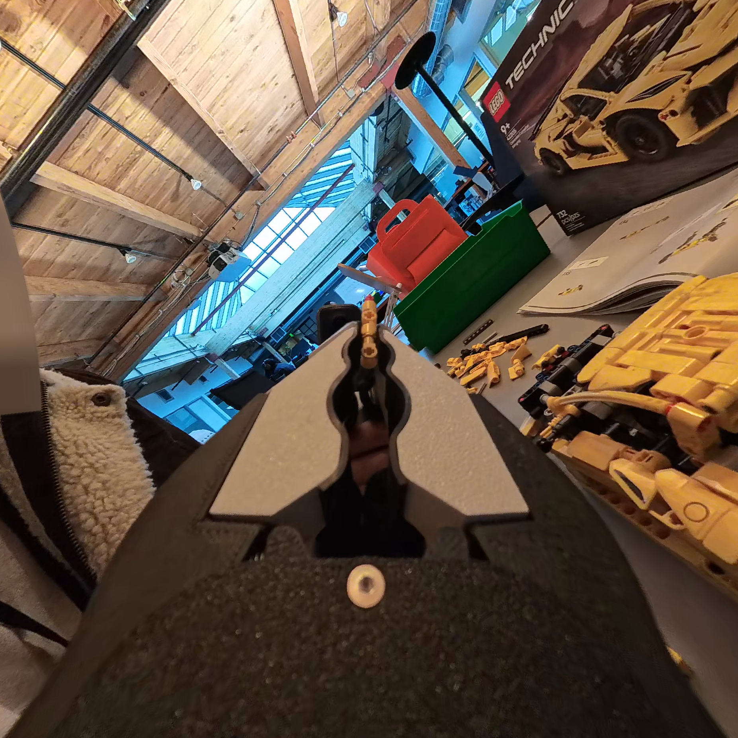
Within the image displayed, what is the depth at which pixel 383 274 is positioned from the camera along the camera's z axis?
1.215 metres

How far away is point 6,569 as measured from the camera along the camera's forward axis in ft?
0.658

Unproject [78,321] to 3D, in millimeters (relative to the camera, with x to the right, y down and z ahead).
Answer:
(-3835, -635, 4255)

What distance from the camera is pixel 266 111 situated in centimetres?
400.7

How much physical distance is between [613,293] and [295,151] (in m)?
5.581

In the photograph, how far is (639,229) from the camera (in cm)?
35.8

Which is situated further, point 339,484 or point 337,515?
point 337,515

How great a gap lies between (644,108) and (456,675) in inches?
20.53

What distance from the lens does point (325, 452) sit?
7.7cm

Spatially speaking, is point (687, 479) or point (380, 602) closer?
point (380, 602)

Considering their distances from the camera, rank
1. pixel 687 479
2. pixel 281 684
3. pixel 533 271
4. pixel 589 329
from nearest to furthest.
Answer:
1. pixel 281 684
2. pixel 687 479
3. pixel 589 329
4. pixel 533 271

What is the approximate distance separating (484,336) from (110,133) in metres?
3.920

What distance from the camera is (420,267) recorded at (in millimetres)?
1090

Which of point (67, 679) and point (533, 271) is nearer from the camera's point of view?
point (67, 679)

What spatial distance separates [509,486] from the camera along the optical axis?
69 millimetres

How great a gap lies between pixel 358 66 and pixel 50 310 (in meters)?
4.992

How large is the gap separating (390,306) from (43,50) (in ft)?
9.650

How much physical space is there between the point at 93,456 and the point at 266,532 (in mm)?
269

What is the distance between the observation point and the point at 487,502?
2.59 inches

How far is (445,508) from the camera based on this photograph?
0.213 feet

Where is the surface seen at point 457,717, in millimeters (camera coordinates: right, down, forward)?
(11, 41, 38)

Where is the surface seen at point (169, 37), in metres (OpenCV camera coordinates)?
(-1.592, -2.645, 2.538)

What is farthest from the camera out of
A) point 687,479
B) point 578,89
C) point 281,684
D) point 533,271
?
point 533,271
